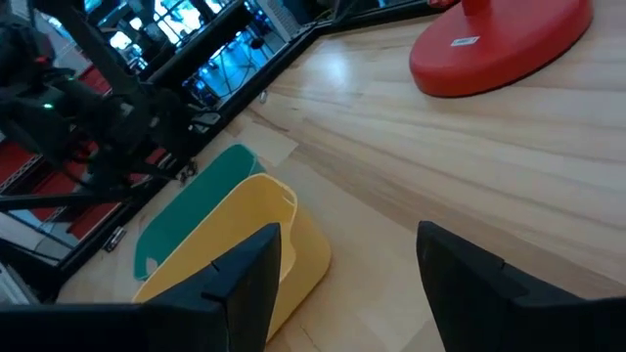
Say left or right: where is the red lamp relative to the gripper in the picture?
right

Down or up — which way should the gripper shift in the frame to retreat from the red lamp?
down

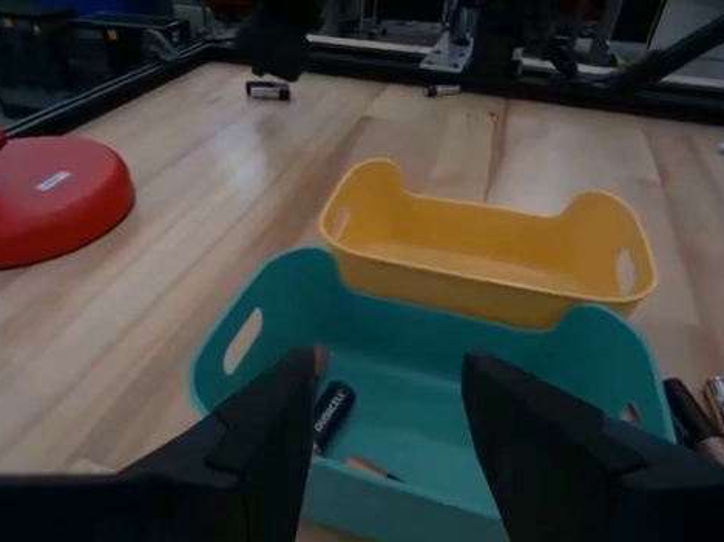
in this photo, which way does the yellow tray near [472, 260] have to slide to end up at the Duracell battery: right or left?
right

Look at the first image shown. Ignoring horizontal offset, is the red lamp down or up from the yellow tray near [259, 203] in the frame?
up

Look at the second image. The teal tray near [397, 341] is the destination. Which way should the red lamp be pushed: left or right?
right

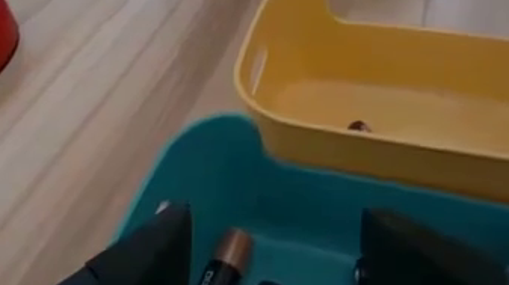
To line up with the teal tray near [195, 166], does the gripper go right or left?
left

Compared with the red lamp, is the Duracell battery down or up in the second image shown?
down

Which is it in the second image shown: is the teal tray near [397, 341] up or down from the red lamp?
down

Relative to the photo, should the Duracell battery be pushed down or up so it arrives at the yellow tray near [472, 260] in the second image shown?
up

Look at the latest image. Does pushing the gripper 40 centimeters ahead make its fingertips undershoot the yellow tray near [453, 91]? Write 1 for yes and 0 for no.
0

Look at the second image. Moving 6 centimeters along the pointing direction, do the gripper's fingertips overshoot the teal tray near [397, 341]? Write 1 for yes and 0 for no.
0

